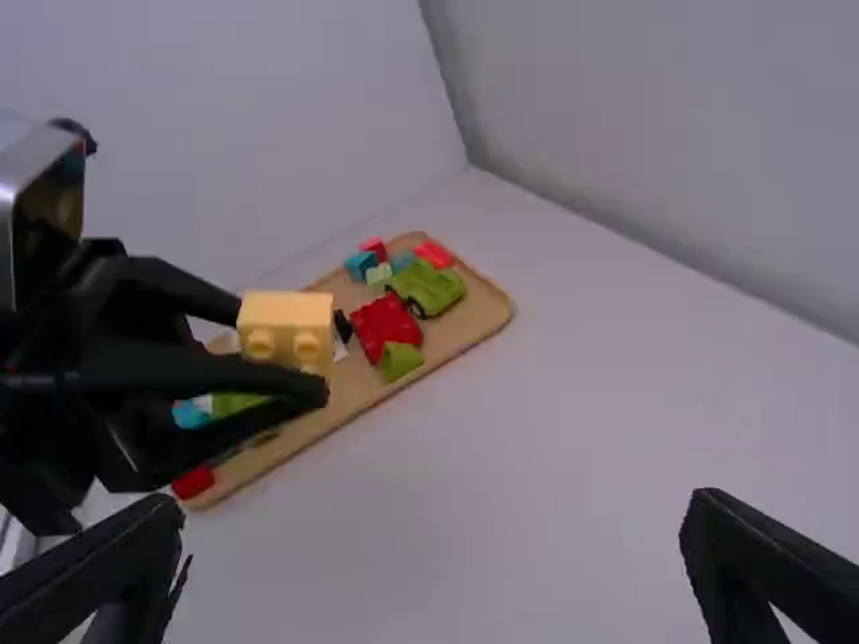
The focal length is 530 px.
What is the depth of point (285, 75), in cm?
70.2
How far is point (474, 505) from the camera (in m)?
0.39
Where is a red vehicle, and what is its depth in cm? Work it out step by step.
Position in the image: (380, 322)
Endpoints: (359, 341), (411, 315)
Size in pixels = √((411 - 359)² + (341 - 315)²) = 58 px
True size ≈ 6.0 cm
Depth = focal length × true size / size in pixels = 530 × 6.0 / 58 = 54.8 cm
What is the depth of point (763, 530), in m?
0.07
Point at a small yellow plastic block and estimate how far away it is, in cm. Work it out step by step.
Position in the image: (285, 325)
Endpoints: (239, 332), (331, 336)
Size in pixels = √((331 - 239)² + (336 - 332)²) = 92 px
True size ≈ 3.2 cm
Depth = focal length × true size / size in pixels = 530 × 3.2 / 92 = 18.4 cm
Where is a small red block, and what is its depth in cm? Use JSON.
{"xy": [204, 479], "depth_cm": 49.0}
